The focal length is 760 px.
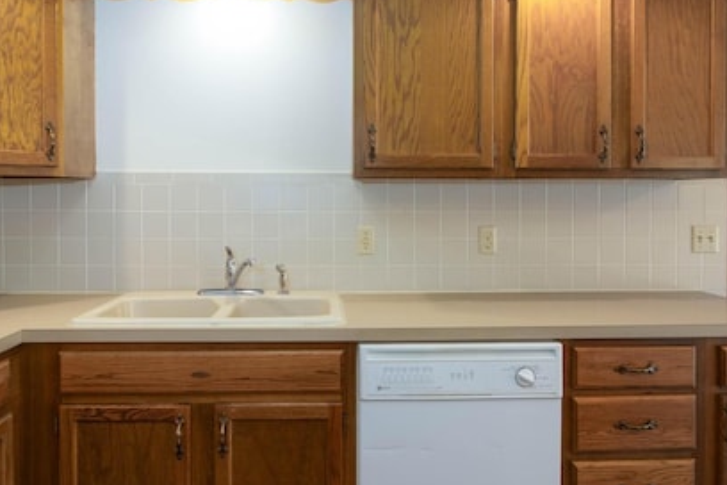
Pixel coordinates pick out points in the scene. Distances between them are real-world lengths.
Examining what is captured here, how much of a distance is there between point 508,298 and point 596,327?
1.82 ft

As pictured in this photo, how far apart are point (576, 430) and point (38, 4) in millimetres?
2082

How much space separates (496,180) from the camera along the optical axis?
2.79 metres

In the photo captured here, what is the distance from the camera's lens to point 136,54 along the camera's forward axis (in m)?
2.80

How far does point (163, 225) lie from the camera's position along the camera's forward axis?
2.81m

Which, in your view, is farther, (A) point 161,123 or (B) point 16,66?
(A) point 161,123

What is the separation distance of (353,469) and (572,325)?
749 millimetres

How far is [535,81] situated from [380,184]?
27.3 inches

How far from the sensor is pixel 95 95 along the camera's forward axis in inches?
110

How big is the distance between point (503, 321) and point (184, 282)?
1.23 m

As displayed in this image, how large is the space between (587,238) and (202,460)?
63.0 inches

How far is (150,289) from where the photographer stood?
2.82m

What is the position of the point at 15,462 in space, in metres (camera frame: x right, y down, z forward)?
(-0.94, 0.59, 2.10)

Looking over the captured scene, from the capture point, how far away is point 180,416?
214cm

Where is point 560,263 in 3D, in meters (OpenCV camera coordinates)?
(0.75, 0.08, 2.84)

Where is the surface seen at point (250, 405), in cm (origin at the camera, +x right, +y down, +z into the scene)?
(-31, 46, 214)

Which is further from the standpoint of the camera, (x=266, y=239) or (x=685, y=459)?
(x=266, y=239)

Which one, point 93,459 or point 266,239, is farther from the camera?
point 266,239

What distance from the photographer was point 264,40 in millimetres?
2814

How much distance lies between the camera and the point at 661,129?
97.3 inches

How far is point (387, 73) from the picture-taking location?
245cm
